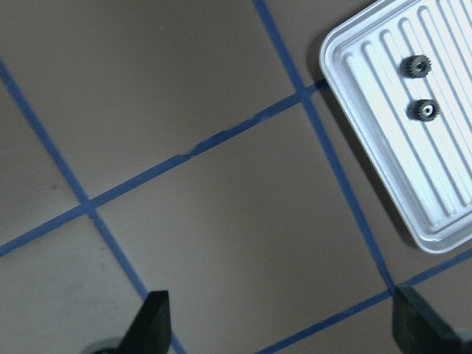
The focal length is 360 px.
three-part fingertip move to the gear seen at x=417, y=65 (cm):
right 14.6, then up 13.5, then forward 20.2
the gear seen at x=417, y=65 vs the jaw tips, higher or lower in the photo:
higher
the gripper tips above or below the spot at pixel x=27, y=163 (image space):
below
